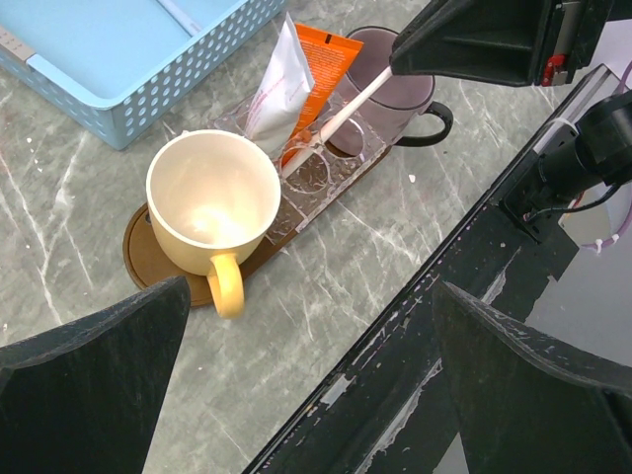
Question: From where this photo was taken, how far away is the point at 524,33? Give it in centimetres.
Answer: about 22.0 centimetres

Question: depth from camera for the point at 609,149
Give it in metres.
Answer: about 0.423 metres

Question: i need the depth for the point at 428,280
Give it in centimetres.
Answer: about 43.7 centimetres

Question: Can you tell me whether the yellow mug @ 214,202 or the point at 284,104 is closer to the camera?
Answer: the point at 284,104

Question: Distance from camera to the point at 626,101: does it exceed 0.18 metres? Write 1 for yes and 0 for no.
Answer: 1

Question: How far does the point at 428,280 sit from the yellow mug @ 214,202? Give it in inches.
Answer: about 9.0 inches

